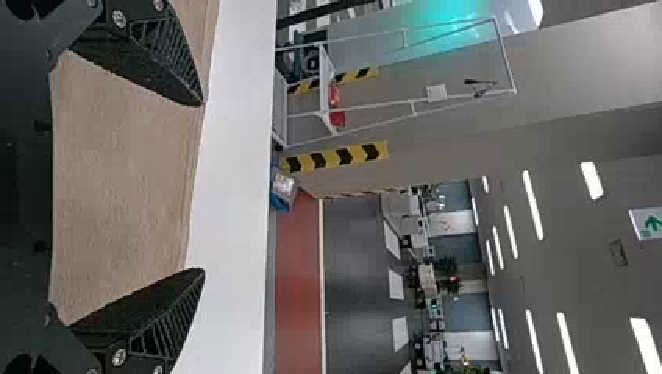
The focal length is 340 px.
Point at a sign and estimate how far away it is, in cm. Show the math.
Pixel: (647, 215)
Edges: (645, 209), (645, 240)
Size in pixels = 240 − 209 = 31 px
True size ≈ 22.7 cm
Depth = focal length × true size ÷ size in pixels = 340 × 22.7 ÷ 31 = 249.0 cm
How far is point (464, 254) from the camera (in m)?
12.430
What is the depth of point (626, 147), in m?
2.283
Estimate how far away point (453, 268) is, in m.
12.575
